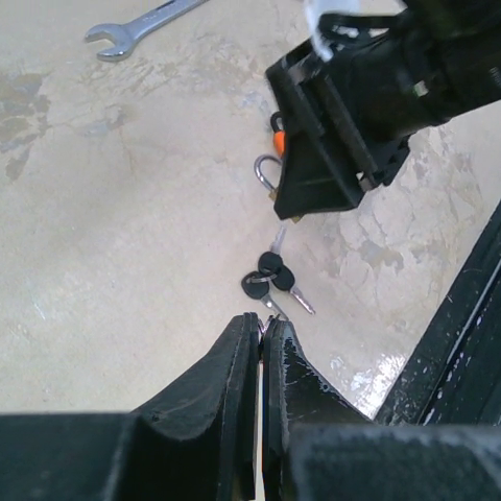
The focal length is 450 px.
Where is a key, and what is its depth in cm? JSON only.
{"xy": [283, 281], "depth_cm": 39.6}
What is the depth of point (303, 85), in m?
0.255
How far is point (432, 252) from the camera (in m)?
0.464
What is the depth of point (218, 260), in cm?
39.7
